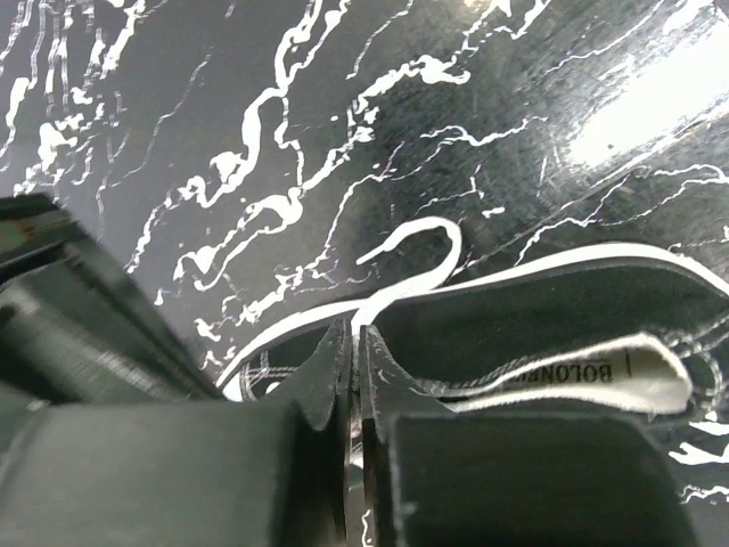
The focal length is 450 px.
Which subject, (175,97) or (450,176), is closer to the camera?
(450,176)

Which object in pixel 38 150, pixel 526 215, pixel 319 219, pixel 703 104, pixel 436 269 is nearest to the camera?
pixel 703 104

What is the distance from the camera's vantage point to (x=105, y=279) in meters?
0.127

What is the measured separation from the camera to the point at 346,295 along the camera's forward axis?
22.6 cm

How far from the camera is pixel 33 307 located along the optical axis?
0.098 metres

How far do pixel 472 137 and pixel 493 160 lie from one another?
0.042 ft

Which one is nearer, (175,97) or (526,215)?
(526,215)

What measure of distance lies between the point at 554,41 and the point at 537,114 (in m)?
0.025

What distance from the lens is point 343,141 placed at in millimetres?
210

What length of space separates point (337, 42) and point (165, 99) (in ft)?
0.416

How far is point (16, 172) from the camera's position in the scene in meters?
0.380

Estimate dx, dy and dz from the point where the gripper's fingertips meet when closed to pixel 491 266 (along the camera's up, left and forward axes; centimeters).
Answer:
(2.4, -5.4, 3.6)

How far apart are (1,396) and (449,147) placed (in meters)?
0.166

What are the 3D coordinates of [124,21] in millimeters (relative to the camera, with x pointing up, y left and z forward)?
(158, 149, 271)

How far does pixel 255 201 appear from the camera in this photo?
24.5 centimetres

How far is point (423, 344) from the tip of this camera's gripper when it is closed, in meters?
0.052

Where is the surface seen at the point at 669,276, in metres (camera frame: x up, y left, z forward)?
(0.000, -0.103, 0.149)

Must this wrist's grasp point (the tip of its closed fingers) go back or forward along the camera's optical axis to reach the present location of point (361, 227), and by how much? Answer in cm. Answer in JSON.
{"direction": "forward", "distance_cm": 6.5}

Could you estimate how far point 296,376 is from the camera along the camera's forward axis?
97mm

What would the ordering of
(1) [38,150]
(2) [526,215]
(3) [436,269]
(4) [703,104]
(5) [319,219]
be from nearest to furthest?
(4) [703,104] < (2) [526,215] < (3) [436,269] < (5) [319,219] < (1) [38,150]

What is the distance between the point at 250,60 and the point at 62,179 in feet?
0.708

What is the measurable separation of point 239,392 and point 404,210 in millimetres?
125

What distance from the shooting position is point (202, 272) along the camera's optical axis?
0.920ft

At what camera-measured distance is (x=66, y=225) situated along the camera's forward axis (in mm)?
131

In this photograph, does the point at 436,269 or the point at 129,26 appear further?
the point at 129,26

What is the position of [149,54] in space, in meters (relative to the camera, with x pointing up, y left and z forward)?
(0.135, 0.131, 0.265)

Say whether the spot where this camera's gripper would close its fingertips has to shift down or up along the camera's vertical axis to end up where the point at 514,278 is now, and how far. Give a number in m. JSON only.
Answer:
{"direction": "up", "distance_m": 0.019}
